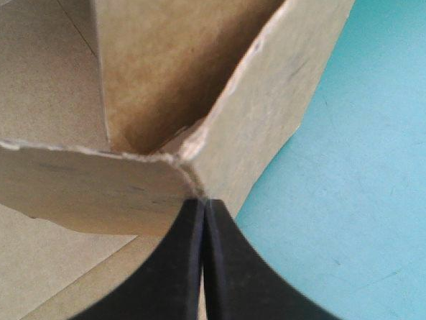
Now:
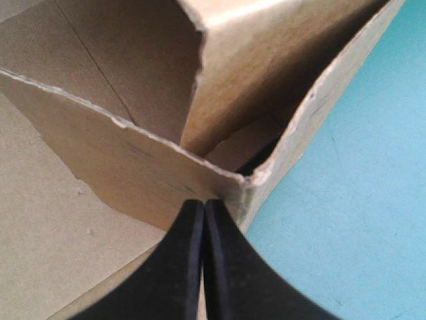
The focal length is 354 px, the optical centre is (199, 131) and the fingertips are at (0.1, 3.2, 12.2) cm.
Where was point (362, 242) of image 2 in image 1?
[358, 203]
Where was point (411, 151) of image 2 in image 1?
[405, 109]
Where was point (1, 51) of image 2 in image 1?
out of view
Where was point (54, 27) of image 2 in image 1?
[48, 12]
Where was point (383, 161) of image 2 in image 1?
[377, 121]
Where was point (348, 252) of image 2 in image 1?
[344, 213]
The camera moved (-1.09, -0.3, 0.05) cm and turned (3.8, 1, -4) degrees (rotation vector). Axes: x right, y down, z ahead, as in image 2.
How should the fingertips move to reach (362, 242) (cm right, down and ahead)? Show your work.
In image 1: (358, 203)
Lens distortion: small
Without the rotation = (358, 203) rotated by (-3.8, -1, 4) degrees = (347, 238)
Shift in x = 347 − 362 = -15 px
Pixels from centre = 347 − 199 = 148 px
Depth = (focal length × move right − pixels from centre × move ahead) ÷ shift = (354 × (-1.09) − 148 × 0.05) ÷ (-15) = (-385.86 − 7.4) ÷ (-15) = -393.26 ÷ (-15) = 26.2 cm
Right of the camera ≈ 11.9 cm
Down from the camera ≈ 8.1 cm
Offset = (right, down, depth) − fingertips = (11.9, 8.1, 26.2) − (0.1, 3.2, 12.2) = (11.8, 4.9, 14.0) cm
Is that point where the fingertips would close? no
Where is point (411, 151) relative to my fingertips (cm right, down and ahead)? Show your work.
In image 1: (405, 109)
Lens distortion: small
Without the rotation = (405, 109) rotated by (-3.8, -1, 4) degrees = (397, 147)
Shift in x = 397 − 411 = -14 px
Pixels from centre = 397 − 199 = 198 px
Depth = (focal length × move right − pixels from centre × move ahead) ÷ shift = (354 × (-1.09) − 198 × 0.05) ÷ (-14) = (-385.86 − 9.9) ÷ (-14) = -395.76 ÷ (-14) = 28.3 cm
Right of the camera ≈ 16.7 cm
Down from the camera ≈ 1.6 cm
Offset = (right, down, depth) − fingertips = (16.7, 1.6, 28.3) − (0.1, 3.2, 12.2) = (16.6, -1.6, 16.1) cm
Is that point where the fingertips would close? no
